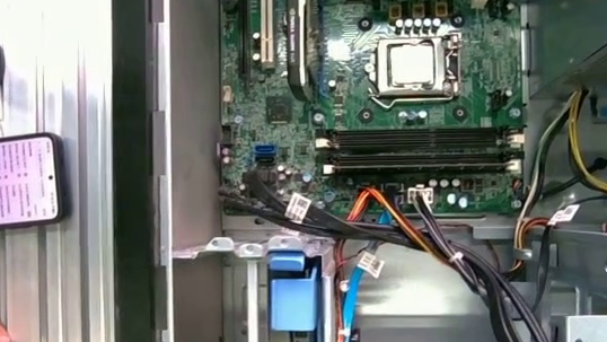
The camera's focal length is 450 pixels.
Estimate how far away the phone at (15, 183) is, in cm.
40.0
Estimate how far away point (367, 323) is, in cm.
38.1
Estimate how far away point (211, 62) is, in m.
0.36
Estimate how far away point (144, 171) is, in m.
0.21
